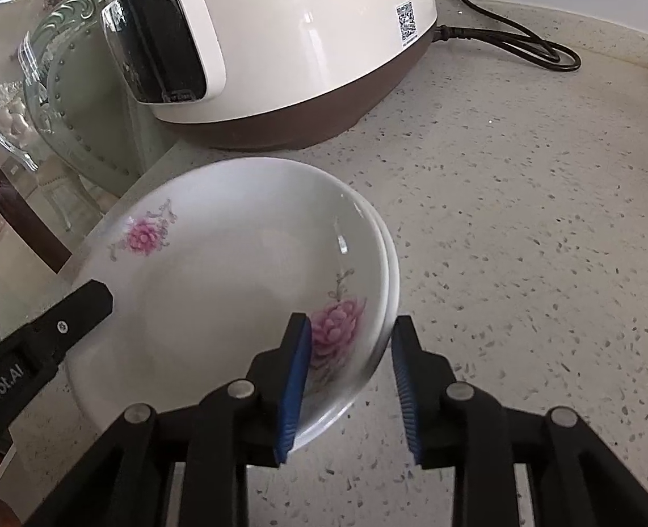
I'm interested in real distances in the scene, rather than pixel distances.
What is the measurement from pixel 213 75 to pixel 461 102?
164 mm

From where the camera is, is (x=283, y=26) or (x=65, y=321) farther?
(x=283, y=26)

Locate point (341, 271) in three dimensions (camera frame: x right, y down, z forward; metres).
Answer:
(0.007, 0.003, 0.144)

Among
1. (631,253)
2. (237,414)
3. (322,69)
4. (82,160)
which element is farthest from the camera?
(82,160)

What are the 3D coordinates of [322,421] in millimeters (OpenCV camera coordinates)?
(-1, 50, 103)

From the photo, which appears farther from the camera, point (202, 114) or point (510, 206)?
point (202, 114)

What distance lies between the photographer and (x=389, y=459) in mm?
103

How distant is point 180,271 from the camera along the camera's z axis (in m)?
0.177

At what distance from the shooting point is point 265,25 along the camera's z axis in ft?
0.457

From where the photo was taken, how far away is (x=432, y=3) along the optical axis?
209mm

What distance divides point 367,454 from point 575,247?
0.122m

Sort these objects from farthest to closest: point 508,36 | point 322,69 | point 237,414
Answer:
point 508,36 → point 322,69 → point 237,414

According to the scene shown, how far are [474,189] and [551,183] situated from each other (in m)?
0.044

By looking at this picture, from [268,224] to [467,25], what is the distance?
32.1 cm

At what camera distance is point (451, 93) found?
0.220 m

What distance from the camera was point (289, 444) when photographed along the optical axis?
77 mm

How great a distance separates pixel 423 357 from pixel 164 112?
0.717 ft

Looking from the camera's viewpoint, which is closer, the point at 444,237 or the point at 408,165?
the point at 444,237

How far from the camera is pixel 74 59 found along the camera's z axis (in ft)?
1.215

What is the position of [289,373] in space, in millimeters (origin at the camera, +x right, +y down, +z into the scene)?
(-9, 28, 87)

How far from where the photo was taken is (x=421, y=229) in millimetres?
155

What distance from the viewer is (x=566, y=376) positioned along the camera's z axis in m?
0.099

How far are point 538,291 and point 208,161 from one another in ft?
0.759
